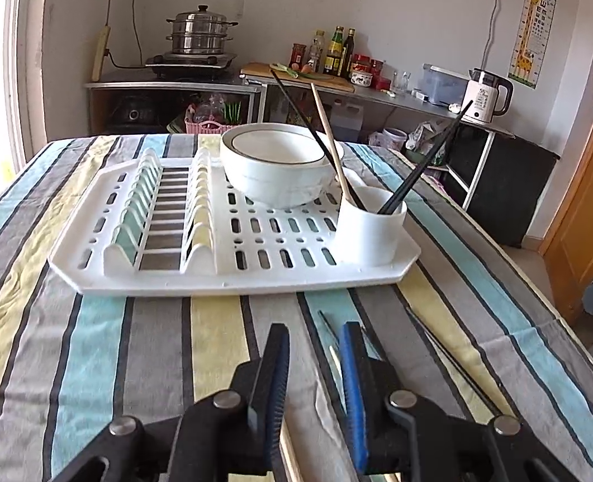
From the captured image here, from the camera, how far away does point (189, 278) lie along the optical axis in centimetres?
29.6

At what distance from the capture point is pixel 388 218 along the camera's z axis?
1.044 feet

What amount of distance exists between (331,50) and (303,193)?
1382mm

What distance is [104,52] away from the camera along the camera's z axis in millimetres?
1068

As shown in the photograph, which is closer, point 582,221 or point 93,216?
point 93,216

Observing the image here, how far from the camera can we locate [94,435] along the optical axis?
0.558 feet

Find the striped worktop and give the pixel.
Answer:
(10, 334)

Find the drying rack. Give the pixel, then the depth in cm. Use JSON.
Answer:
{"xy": [151, 285], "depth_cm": 27.7}

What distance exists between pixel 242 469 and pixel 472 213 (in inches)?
80.44

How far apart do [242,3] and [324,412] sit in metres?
1.726

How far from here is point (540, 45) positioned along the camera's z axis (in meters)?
1.389

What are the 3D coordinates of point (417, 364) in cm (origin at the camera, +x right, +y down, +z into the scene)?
(10.1, 10.4, 26.4)

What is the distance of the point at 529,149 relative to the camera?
157.3 centimetres

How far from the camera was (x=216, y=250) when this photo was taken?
0.339 metres

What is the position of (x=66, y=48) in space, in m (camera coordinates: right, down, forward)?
(-0.837, -0.690, 0.886)

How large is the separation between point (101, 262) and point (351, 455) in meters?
0.269

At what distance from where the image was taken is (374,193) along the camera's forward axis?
37.1cm

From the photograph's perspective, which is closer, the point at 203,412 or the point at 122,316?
the point at 203,412

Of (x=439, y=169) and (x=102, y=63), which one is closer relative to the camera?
(x=102, y=63)
